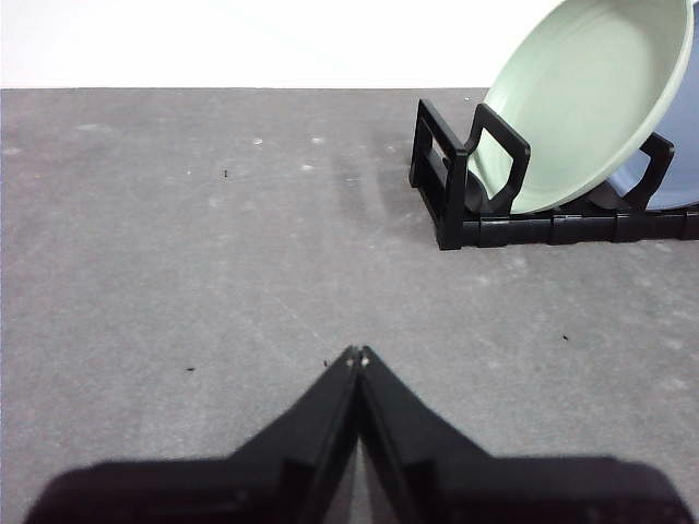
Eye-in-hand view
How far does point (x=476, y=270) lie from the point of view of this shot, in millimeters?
353 millimeters

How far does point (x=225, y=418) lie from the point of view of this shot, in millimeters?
241 millimeters

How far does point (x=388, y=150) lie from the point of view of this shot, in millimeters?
523 millimeters

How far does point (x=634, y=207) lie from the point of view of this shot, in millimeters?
386 millimeters

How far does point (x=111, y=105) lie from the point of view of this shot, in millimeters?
599 millimeters

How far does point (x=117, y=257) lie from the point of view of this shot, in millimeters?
344 millimeters

